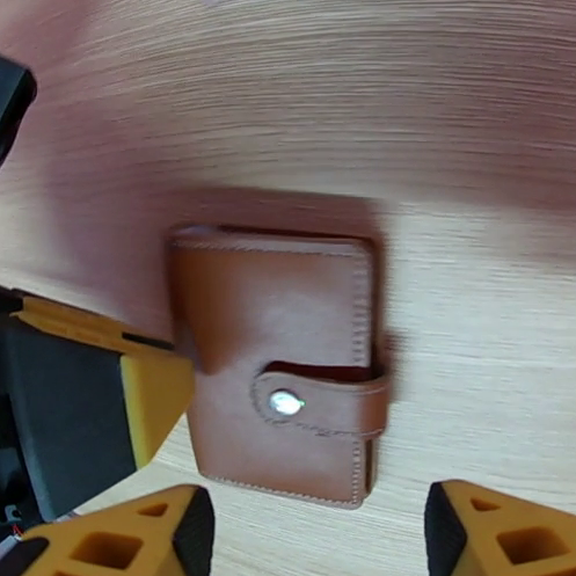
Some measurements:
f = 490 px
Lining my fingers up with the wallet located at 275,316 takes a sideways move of 0.014 m left.
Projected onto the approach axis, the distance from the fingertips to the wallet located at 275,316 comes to 0.073 m.
